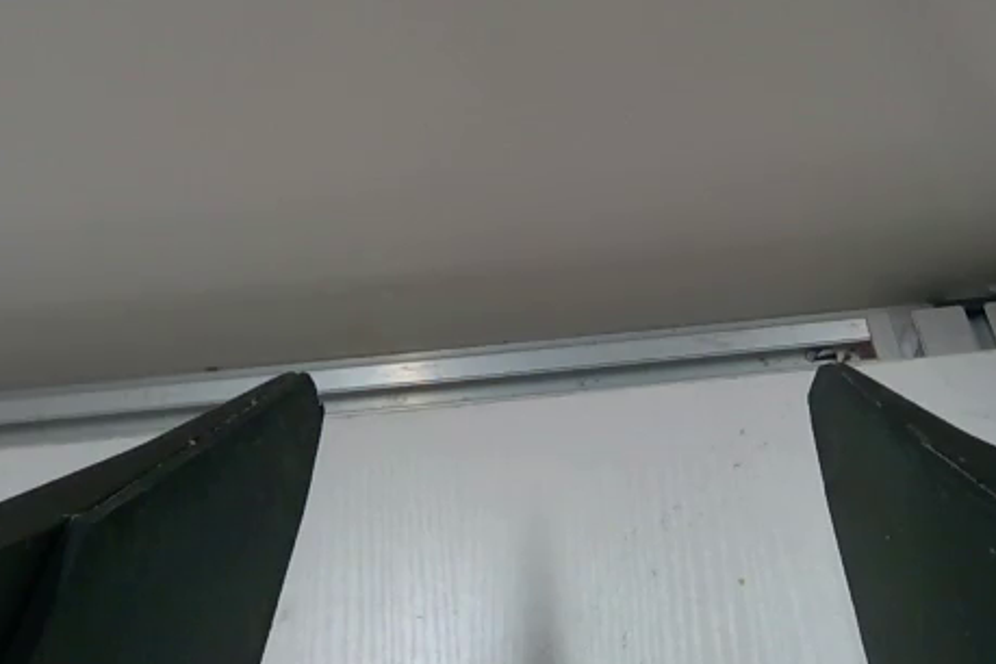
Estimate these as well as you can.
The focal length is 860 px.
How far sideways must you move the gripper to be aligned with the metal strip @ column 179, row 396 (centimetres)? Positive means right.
-14.5

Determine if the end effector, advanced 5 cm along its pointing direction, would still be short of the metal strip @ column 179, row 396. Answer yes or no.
Yes.

